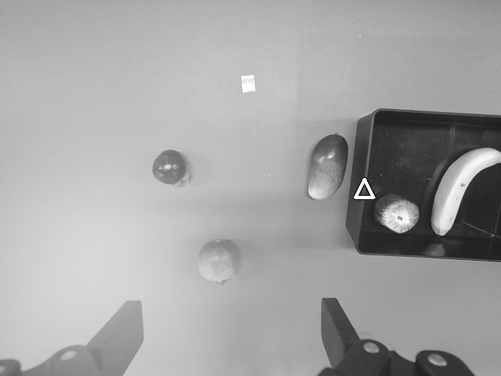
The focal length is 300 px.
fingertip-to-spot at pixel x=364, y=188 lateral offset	right 19.4 centimeters
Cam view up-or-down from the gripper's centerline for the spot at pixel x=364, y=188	up
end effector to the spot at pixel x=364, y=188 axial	34.1 centimeters
